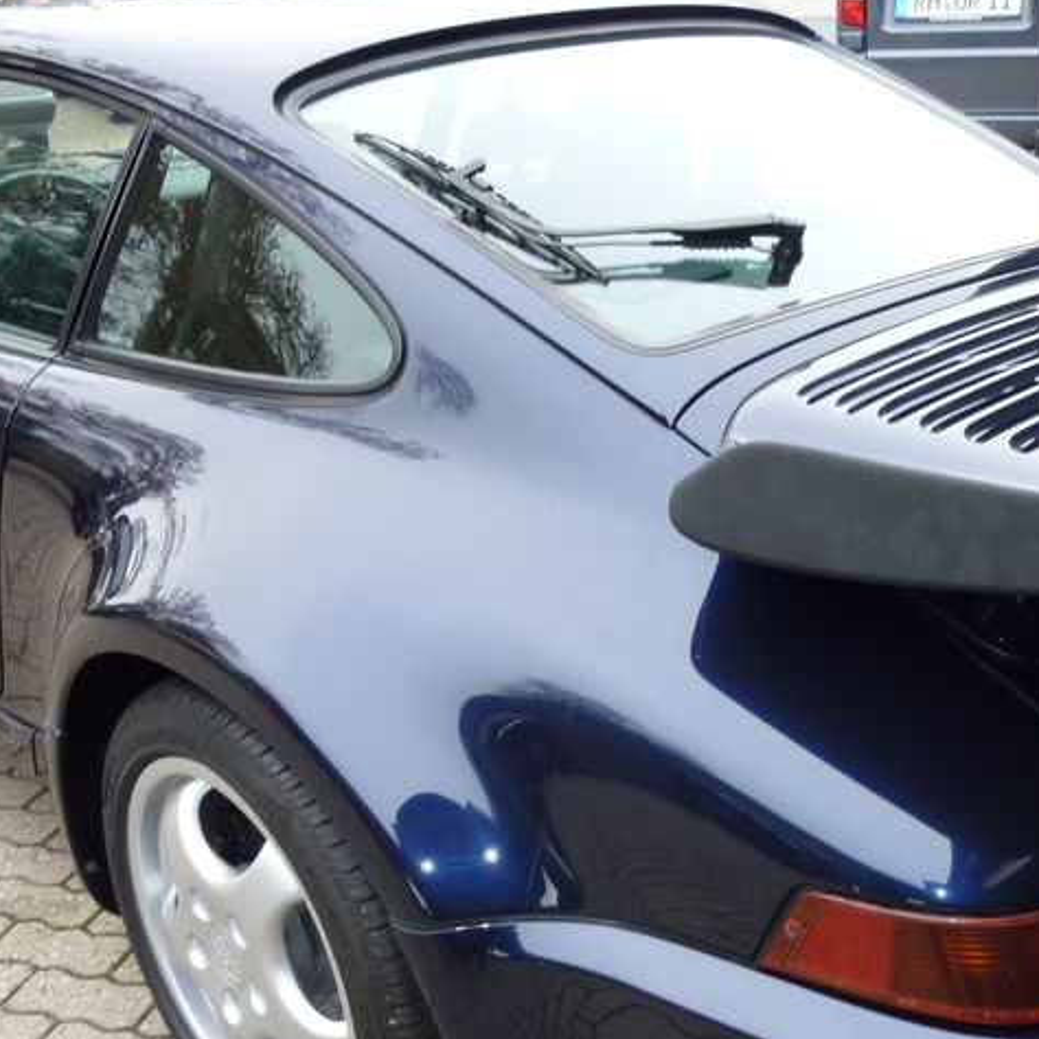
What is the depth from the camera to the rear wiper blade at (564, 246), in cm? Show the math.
Opposite edges: (359, 147), (803, 240)
Physical size across the view: about 52.0 cm
Size in pixels = sqrt((803 - 359)^2 + (240 - 147)^2) = 454 px
Focal length: about 1620 px
Depth = focal length * physical size / size in pixels = 1620 * 52.0 / 454 = 185.6 cm
